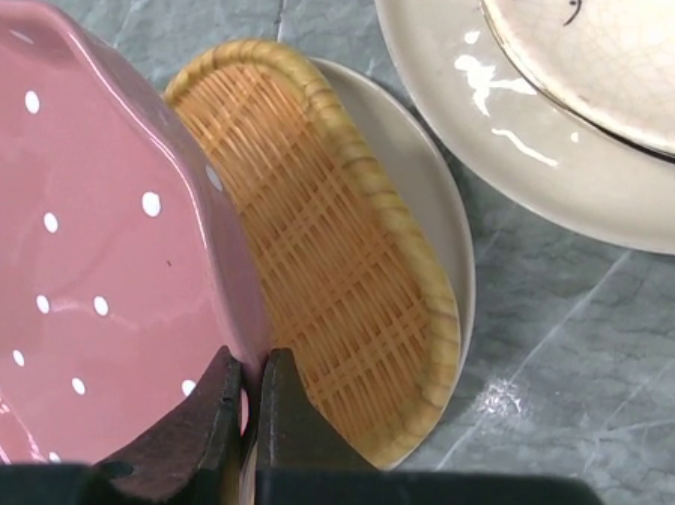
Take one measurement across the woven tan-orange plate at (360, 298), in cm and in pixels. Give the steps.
Physical size ≈ 18.6 cm
Edge pixels: (208, 53), (432, 426)
Size in pixels = √((432 − 208)² + (426 − 53)²) = 435 px
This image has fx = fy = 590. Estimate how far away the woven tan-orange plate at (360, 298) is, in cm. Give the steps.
Depth = focal length × physical size ÷ size in pixels = 590 × 18.6 ÷ 435 = 25.2 cm
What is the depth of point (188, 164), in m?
0.126
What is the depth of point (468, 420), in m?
0.244
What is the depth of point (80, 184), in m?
0.165
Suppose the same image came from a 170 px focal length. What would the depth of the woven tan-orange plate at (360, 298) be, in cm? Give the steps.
Depth = focal length × physical size ÷ size in pixels = 170 × 18.6 ÷ 435 = 7.3 cm
